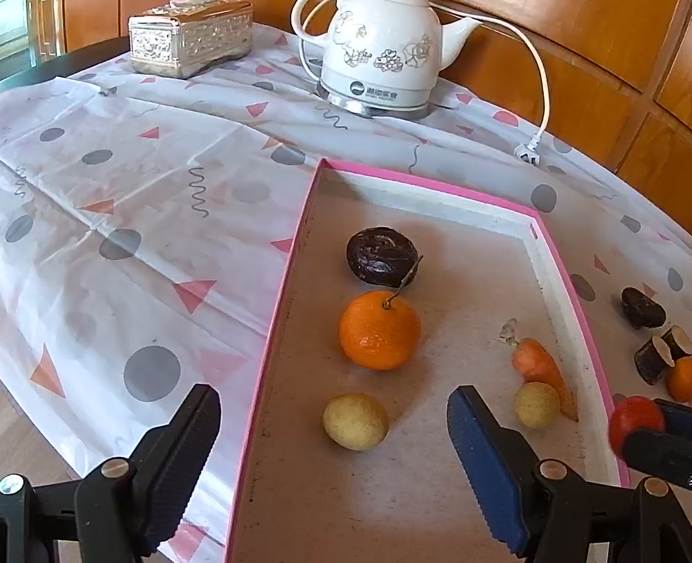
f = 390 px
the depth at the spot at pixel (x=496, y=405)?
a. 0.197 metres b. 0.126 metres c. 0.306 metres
a
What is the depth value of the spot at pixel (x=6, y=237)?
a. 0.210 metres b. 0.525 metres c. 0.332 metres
a
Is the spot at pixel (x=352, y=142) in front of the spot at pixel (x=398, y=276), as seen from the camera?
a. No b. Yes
a
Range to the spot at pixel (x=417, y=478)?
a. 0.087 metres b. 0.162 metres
b
